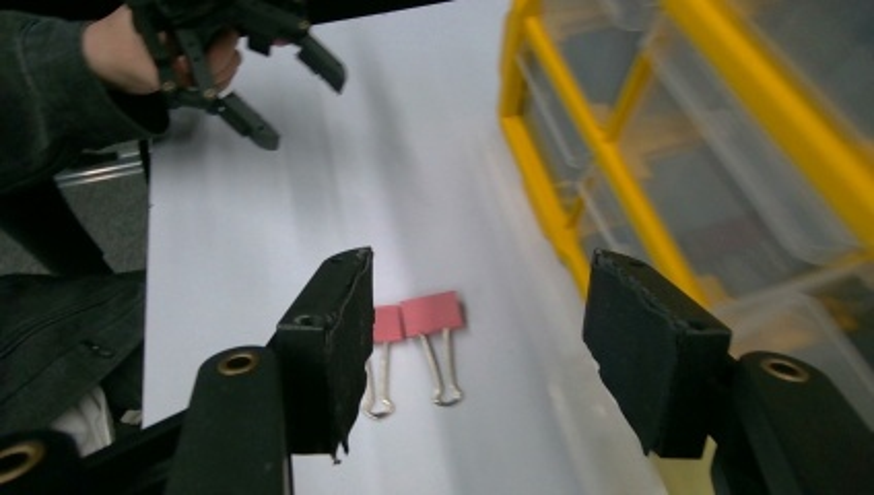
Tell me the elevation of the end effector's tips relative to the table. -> 216mm
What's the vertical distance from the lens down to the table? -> 318mm
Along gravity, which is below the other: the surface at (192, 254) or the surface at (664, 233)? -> the surface at (192, 254)
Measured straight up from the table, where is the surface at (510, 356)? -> 0mm
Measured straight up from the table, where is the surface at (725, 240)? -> 153mm
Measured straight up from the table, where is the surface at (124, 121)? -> 70mm
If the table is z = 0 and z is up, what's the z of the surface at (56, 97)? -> 94mm
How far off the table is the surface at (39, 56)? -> 116mm
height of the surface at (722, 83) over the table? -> 200mm
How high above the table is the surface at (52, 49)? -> 118mm
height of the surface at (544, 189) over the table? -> 25mm
